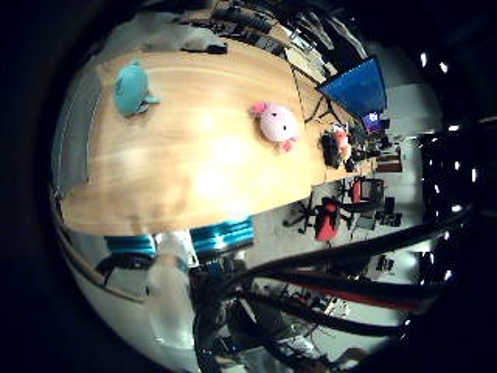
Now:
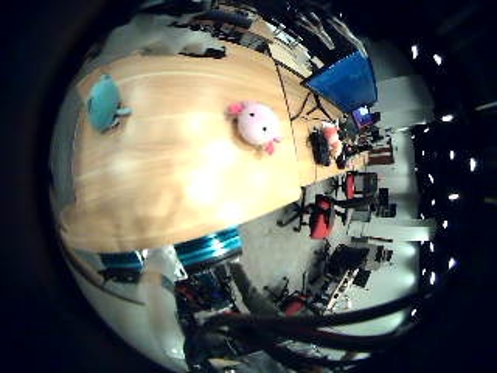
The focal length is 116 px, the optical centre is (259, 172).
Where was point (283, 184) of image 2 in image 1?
[296, 180]
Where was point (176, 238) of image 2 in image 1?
[191, 223]
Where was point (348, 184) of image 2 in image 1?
[355, 189]
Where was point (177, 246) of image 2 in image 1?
[192, 232]
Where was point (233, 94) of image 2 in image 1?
[256, 94]
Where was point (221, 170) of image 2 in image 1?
[241, 162]
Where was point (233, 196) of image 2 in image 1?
[251, 188]
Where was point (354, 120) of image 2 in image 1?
[364, 126]
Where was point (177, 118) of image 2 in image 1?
[204, 112]
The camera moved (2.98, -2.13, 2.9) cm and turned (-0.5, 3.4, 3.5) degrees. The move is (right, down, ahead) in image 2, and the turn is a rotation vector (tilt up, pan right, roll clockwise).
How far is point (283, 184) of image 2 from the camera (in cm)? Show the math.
Same point in image 1: (296, 180)
Lens distortion: small
Without the rotation = (296, 180) rotated by (0.5, -3.4, -3.5) degrees = (289, 177)
Disparity in y = 177 - 184 = -7 px, too small to triangulate
Depth ≈ 44.2 cm
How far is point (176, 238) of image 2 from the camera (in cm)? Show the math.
Same point in image 1: (191, 223)
Lens distortion: too large to triangulate
Depth ≈ 23.0 cm
